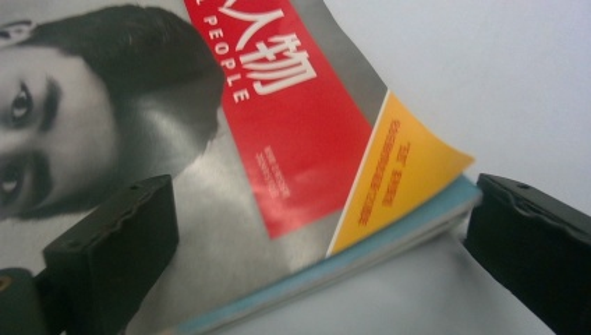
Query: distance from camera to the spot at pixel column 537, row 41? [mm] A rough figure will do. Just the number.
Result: 146
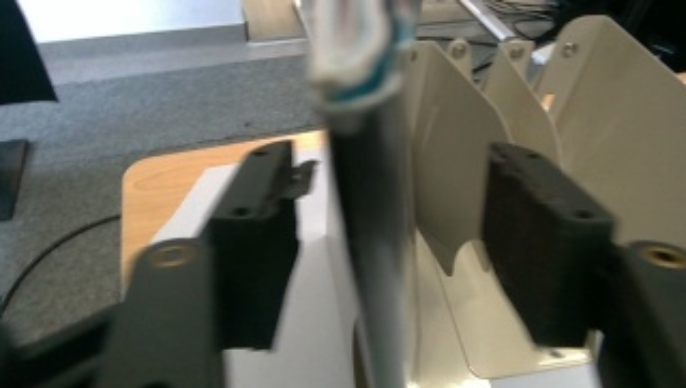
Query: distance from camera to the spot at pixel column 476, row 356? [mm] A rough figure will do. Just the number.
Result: 299
